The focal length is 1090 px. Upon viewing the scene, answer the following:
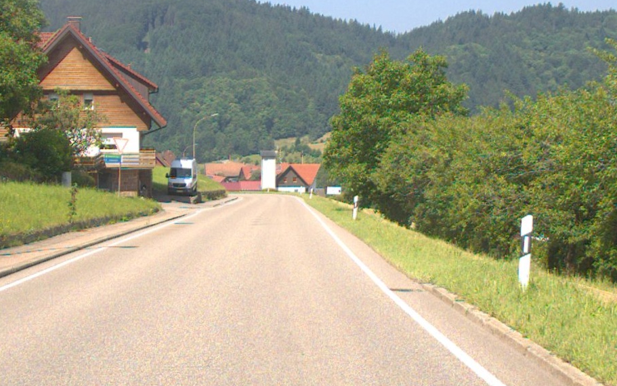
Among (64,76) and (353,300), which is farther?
(64,76)

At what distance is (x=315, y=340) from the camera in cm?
1094

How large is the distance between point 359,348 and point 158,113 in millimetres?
66504

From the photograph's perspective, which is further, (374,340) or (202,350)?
(374,340)

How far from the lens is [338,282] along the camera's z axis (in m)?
17.8

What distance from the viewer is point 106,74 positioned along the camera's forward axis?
249 ft

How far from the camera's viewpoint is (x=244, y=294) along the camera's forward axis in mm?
15708

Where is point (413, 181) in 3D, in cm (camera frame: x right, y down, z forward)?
(470, -50, 4930)

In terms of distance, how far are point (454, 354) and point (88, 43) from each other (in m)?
67.5

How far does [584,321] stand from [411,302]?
4.19m

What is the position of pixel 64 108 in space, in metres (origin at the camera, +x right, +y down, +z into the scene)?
(-14.66, -4.79, 64.94)

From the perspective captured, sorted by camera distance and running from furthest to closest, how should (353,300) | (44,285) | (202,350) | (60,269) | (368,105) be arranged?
(368,105) → (60,269) → (44,285) → (353,300) → (202,350)

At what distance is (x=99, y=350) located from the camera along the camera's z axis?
1012cm

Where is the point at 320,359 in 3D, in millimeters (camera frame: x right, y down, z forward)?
(100, 1399, 9658)

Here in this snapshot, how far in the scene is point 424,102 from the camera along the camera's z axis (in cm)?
5626

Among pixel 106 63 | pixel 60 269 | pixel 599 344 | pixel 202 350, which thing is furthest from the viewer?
pixel 106 63

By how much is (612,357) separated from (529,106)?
21.4 meters

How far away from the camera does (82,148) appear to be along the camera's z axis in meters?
65.3

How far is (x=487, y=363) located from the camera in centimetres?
966

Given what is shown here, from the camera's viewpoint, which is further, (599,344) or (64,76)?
(64,76)

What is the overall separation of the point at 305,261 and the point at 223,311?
8.61 meters

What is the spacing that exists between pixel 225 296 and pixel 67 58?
62654 mm

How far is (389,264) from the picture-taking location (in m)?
21.5
